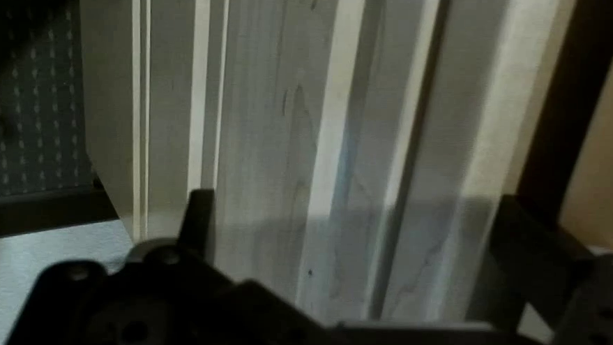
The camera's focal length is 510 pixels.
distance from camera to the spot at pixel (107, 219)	786 millimeters
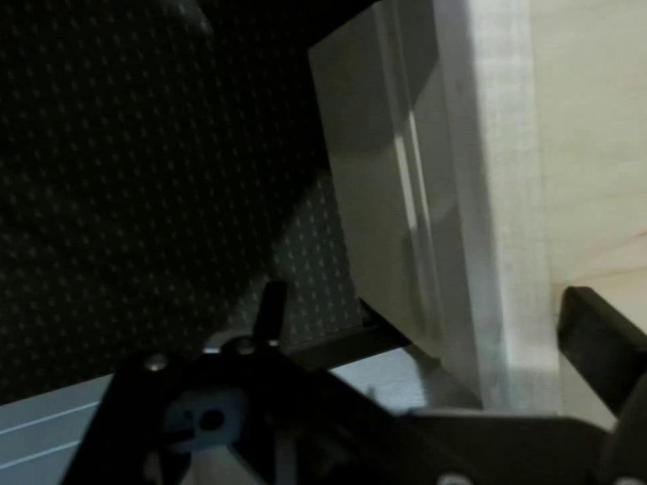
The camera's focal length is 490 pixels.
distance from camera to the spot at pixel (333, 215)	909 millimeters
